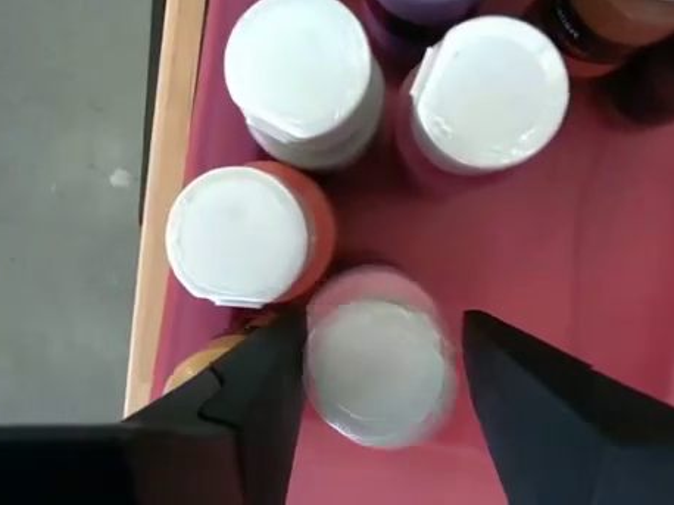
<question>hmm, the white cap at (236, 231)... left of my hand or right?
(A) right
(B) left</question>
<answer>(B)</answer>
